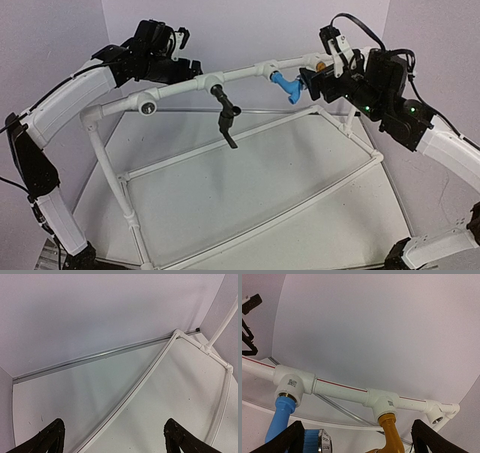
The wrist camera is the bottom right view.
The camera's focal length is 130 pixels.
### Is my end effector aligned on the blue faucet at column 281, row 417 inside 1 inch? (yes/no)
no

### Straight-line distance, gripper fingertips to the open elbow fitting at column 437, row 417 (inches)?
8.7

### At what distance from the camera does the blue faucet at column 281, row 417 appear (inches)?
4.6

